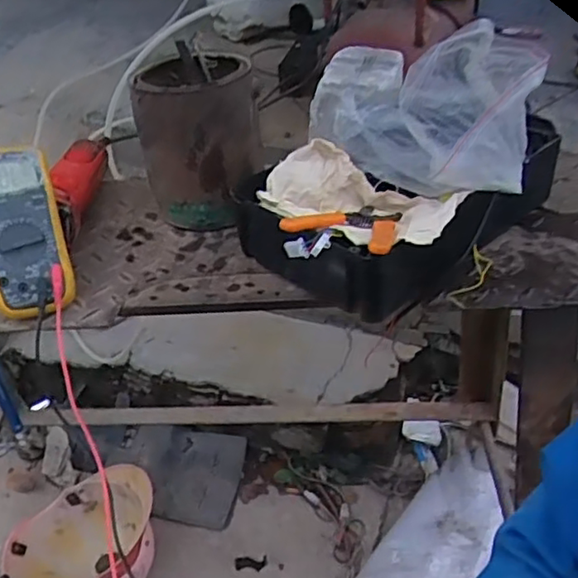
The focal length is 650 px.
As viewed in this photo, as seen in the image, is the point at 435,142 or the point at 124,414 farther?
the point at 124,414

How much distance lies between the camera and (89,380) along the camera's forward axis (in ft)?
4.708

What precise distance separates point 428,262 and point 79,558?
36.55 inches

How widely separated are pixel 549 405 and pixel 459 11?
177.8 centimetres

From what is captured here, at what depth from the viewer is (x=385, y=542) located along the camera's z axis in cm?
120.5

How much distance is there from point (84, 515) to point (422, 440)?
0.718 meters

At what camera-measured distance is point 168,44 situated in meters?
1.393

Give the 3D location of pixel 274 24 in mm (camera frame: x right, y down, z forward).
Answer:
(-58, -1056, 2613)

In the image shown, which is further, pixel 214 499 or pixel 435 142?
pixel 214 499

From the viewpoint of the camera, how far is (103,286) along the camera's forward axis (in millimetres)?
721

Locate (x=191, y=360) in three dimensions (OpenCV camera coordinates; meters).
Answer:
(-0.214, 0.158, 1.430)

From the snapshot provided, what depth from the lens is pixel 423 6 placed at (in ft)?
5.988

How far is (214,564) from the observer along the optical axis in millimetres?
1229

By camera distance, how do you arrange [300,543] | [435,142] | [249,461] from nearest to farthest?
[435,142] < [300,543] < [249,461]

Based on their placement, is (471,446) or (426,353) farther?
(426,353)

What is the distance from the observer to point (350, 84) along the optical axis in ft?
4.213

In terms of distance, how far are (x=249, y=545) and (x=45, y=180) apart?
85.6 centimetres

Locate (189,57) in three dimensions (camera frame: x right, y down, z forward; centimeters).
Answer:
(-11.5, -26.7, 75.3)

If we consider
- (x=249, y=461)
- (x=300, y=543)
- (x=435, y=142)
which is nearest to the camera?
(x=435, y=142)

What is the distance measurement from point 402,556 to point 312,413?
0.309m

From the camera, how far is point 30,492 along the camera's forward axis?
135.9 centimetres

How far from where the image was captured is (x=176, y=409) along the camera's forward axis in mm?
1302

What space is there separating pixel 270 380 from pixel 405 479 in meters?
0.355
